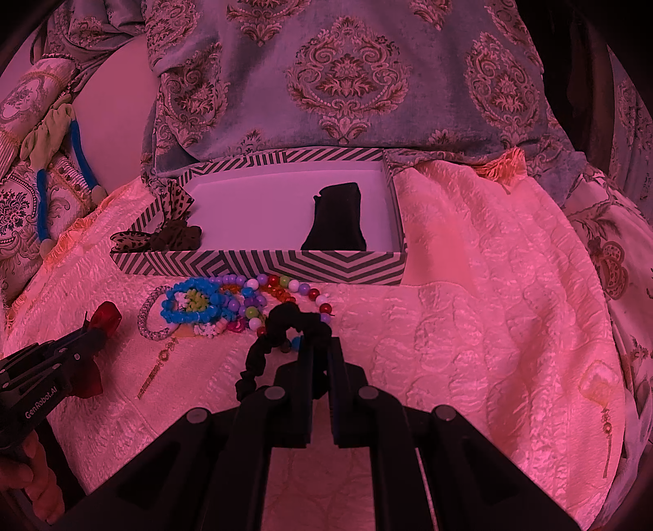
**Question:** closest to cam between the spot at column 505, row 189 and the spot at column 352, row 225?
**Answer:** Looks like the spot at column 352, row 225.

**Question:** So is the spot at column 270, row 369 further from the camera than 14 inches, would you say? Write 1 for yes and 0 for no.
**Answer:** 0

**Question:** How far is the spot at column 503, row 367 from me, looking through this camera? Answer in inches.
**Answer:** About 5.0 inches from the camera.

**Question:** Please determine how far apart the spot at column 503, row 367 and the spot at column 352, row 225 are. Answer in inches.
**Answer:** About 6.4 inches apart.

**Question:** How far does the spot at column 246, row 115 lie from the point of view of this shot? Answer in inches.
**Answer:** 15.1 inches or so.

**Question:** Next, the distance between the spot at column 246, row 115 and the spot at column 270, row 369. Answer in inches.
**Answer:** Estimated: 17.4 inches.

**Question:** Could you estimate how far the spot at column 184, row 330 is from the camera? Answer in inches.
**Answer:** Estimated at 7.4 inches.

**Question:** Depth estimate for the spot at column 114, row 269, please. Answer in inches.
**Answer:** Depth: 10.4 inches.

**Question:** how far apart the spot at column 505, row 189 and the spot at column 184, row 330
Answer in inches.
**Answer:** My estimate is 17.4 inches.

